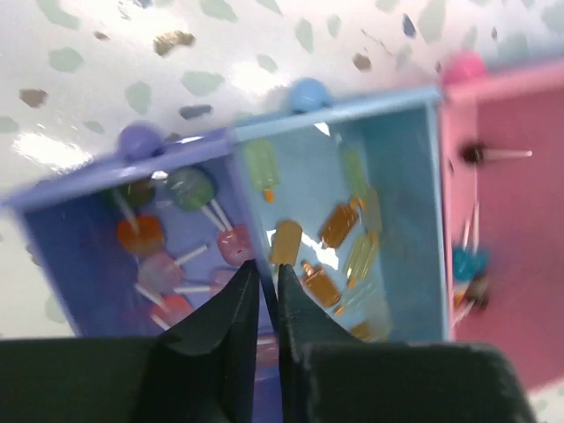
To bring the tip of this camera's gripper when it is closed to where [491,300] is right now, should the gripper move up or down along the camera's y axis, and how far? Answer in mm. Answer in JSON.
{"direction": "down", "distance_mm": 32}

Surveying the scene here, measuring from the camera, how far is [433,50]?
0.629 ft

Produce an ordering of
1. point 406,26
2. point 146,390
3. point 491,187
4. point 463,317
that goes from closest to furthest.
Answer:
point 146,390 → point 406,26 → point 491,187 → point 463,317

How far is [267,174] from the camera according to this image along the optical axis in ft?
0.622

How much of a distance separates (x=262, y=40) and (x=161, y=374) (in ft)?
0.552

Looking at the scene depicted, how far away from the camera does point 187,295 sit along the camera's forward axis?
19.9 centimetres

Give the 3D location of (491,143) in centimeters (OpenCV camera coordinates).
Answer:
(12.0, -4.2, 20.1)

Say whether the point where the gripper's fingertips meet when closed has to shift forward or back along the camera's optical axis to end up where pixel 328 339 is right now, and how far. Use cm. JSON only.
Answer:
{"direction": "back", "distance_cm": 7.6}

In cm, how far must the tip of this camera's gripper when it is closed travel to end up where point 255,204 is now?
5.2

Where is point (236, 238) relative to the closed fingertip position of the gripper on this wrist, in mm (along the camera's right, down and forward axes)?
(-21, -11, 46)

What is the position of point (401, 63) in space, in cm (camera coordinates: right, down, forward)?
(6.3, -8.4, 19.0)

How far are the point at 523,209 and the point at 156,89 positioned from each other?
0.209m

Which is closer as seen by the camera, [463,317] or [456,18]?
[456,18]

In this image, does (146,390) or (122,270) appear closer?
(146,390)

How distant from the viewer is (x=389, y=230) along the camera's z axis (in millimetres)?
197

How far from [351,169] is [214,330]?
0.141 m

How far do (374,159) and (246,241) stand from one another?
8.5 cm

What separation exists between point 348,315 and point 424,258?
78 mm

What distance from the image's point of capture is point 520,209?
0.195 metres

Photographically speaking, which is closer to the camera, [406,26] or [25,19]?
[25,19]

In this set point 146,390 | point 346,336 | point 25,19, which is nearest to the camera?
point 146,390

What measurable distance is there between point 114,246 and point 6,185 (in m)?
0.061

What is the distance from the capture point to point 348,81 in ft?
0.615

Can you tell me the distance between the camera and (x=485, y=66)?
19.8 cm

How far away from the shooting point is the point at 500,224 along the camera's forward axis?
21.0cm

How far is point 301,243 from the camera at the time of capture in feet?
0.673

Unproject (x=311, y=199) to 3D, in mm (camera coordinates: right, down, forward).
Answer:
(14, -8, 199)
